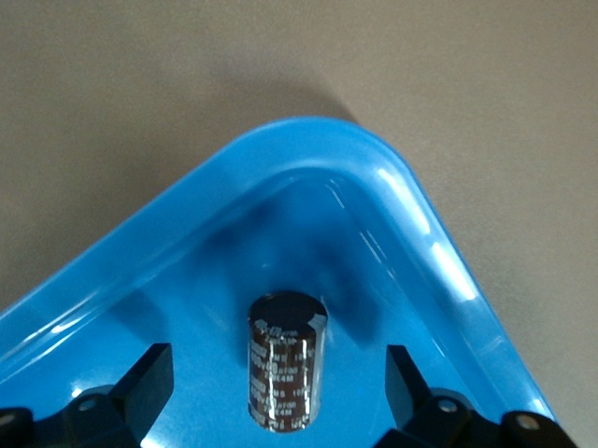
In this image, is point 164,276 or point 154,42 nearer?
point 154,42

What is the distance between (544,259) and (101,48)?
182 millimetres

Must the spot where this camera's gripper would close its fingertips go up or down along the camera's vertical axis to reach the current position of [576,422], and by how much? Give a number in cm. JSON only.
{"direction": "down", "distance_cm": 3.6}

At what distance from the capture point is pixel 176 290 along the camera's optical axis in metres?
0.15

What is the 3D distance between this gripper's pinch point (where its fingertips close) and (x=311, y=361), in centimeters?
4.1

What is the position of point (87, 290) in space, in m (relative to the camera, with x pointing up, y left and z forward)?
(-0.020, 0.067, 0.113)

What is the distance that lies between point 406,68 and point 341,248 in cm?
6.8

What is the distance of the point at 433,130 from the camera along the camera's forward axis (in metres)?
0.13

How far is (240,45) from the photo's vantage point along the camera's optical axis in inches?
4.59

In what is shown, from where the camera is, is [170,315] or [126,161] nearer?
[126,161]

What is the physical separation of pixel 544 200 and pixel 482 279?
0.04 meters

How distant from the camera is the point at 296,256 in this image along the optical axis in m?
0.14

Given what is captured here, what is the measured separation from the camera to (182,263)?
5.59 inches

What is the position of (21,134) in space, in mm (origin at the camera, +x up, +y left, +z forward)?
(33, 99, 126)

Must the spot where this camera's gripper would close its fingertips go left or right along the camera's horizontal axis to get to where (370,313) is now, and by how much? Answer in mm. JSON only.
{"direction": "right", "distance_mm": 39}

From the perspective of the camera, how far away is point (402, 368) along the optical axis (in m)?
0.13

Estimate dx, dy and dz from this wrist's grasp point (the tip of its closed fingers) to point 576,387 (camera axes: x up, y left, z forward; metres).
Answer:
(-0.015, -0.142, 0.009)

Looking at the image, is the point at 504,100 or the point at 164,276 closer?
the point at 504,100

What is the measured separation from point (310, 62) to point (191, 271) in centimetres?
8.9

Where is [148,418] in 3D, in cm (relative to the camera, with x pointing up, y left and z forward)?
(-6.8, 5.5, 12.8)

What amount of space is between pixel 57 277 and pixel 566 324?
201mm

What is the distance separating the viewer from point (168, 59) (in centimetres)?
11.8

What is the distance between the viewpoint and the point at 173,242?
10.7 centimetres

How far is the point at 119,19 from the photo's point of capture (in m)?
0.11

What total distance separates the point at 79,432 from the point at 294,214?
0.09 metres
